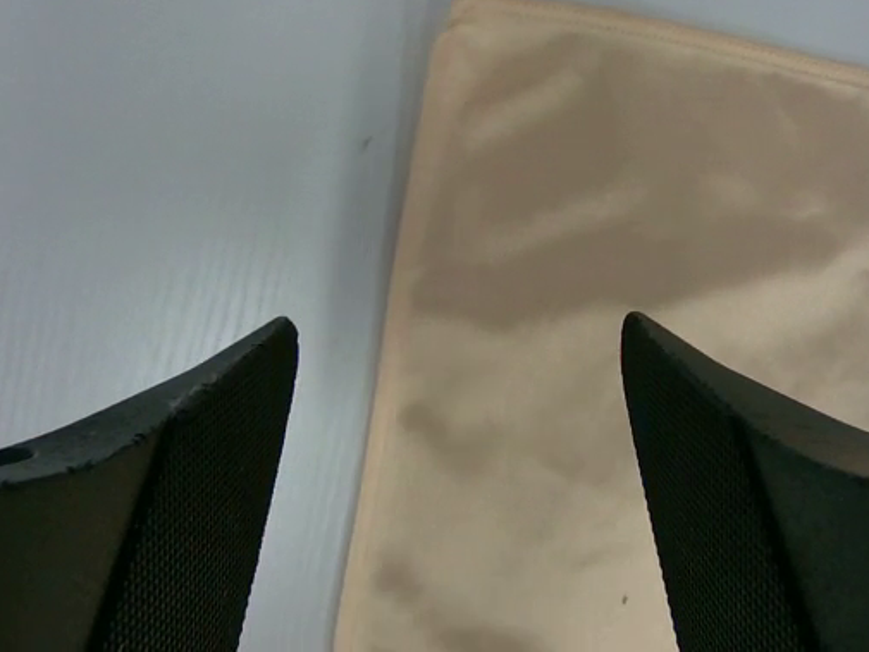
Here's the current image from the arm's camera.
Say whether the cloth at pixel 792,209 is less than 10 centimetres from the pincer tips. no
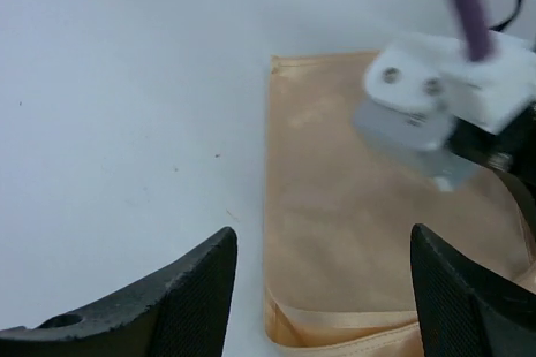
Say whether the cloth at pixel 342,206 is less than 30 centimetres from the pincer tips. yes
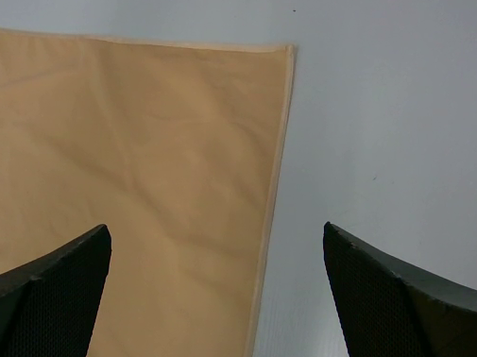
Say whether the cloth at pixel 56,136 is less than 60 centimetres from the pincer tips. yes
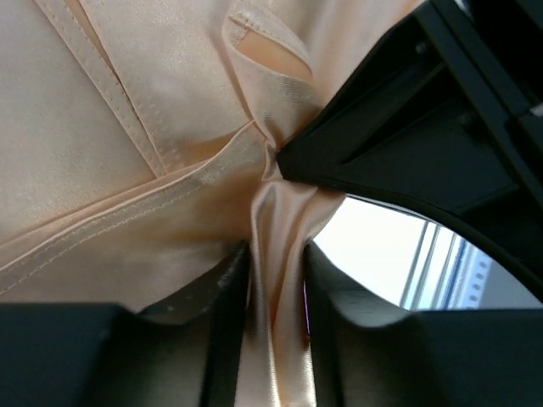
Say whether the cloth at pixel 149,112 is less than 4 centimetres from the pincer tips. no
